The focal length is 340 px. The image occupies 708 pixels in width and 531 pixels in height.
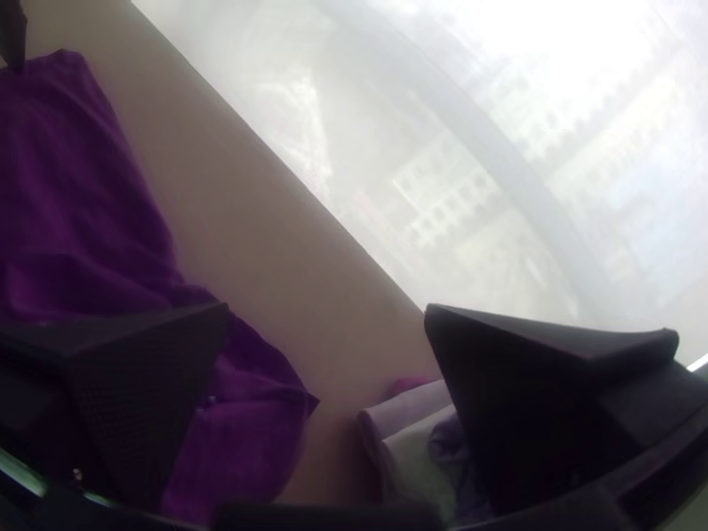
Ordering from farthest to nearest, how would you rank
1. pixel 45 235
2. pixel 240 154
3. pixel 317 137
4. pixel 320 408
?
pixel 317 137 → pixel 240 154 → pixel 320 408 → pixel 45 235

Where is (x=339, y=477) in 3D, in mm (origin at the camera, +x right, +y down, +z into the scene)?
(-9, 197, 267)

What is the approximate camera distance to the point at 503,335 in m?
0.071

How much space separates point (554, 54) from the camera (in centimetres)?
37.5

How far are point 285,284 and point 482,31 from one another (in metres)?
0.481

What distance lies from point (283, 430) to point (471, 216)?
18.08 inches

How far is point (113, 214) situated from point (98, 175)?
48mm

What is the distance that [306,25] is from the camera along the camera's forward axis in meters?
0.519

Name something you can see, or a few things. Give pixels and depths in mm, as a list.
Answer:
- t-shirt (43,197): 196 mm

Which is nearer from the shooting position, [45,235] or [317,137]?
[45,235]

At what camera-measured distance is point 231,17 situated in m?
0.557

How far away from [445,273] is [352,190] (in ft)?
0.782

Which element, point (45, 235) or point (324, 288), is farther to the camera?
point (324, 288)

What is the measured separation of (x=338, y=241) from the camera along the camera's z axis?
41.7cm

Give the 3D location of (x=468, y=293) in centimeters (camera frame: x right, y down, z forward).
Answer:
(21.9, 5.7, 62.2)

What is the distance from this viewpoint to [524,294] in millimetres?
574

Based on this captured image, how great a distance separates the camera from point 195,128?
35.9 centimetres

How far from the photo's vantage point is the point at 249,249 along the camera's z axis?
13.08 inches
